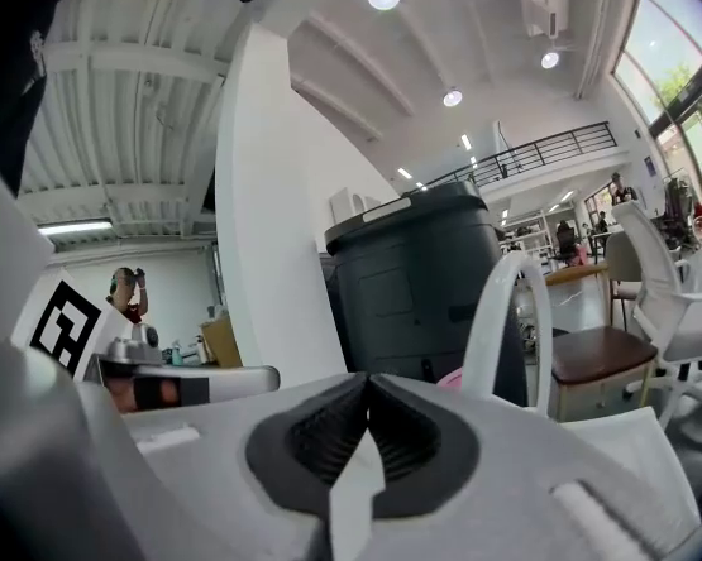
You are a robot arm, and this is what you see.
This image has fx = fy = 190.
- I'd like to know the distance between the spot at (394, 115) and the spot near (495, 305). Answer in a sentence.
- The estimated distance from the spot near (495, 305) to the spot at (394, 115) is 6.3 metres.
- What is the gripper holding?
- A thin white object
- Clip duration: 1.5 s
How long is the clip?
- 1.5 s
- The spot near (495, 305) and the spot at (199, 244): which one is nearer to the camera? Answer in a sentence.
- Weighing the spot near (495, 305) against the spot at (199, 244) for camera distance, the nearer is the spot near (495, 305).
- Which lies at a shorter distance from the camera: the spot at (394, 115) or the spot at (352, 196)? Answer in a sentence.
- Of the spot at (394, 115) and the spot at (352, 196), the shallower in depth is the spot at (352, 196).
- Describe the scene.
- A gripper is in the foreground of a bright, high-ceilinged indoor space, with a large dark plastic bin just beyond it. Chairs, a railed upper level and tall windows are on the right. On the left are a black-and-white square marker and a person near a pale wall.
